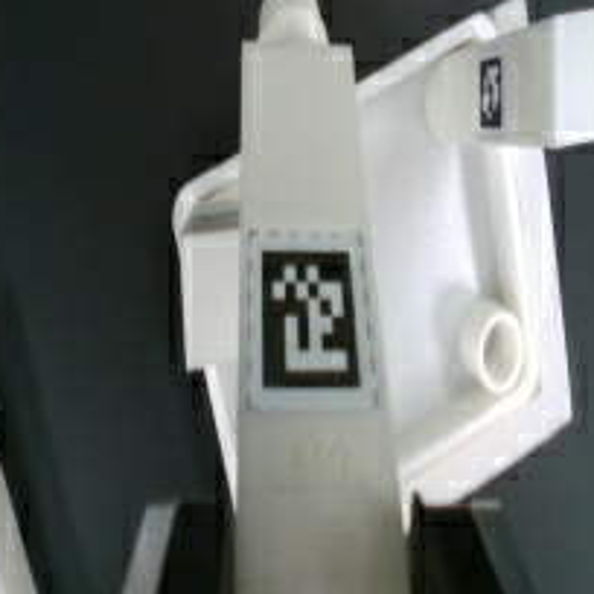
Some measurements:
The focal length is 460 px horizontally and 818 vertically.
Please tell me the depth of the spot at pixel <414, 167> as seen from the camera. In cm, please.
32.3
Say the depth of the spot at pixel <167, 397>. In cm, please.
31.4
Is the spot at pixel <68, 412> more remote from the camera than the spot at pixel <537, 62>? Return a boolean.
true
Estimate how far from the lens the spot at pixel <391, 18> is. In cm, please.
31.1
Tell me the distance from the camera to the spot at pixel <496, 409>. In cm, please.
32.2
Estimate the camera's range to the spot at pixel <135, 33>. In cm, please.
28.9
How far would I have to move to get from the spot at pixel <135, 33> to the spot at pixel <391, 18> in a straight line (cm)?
16.8
